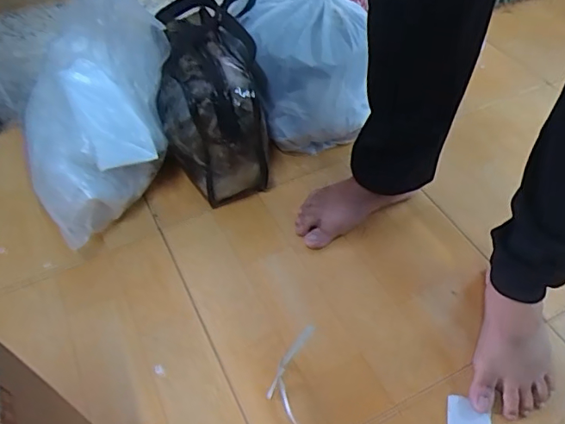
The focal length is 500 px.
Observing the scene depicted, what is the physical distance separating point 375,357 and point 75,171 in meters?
0.487

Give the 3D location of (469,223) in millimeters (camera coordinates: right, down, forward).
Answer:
(287, 18, 750)

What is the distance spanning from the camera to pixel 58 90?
0.761 meters

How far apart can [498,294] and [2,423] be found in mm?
527

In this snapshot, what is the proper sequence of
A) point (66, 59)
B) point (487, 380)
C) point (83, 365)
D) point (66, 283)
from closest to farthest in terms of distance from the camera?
point (487, 380) → point (83, 365) → point (66, 283) → point (66, 59)

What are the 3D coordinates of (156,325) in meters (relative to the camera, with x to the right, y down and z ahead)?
(-0.167, 0.152, 0.669)

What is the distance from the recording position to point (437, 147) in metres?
0.686

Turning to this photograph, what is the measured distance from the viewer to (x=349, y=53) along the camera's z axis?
31.48 inches

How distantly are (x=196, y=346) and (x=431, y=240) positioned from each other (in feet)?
1.211

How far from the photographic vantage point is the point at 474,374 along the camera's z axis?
0.577 meters

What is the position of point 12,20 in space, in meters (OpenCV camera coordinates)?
(-0.651, -0.461, 1.288)

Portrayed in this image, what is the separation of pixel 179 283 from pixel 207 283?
0.039 meters

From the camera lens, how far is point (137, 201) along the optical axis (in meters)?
0.805

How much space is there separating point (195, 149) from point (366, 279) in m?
0.307

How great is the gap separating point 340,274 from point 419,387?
0.186m

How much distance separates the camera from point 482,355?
57.6 centimetres

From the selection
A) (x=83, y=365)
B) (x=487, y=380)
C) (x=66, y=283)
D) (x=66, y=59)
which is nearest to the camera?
(x=487, y=380)

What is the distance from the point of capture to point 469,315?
2.119 ft

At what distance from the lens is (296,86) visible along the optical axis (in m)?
0.801

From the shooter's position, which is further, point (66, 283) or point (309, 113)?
point (309, 113)

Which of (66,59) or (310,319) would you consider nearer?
(310,319)

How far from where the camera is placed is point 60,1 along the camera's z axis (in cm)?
132.0
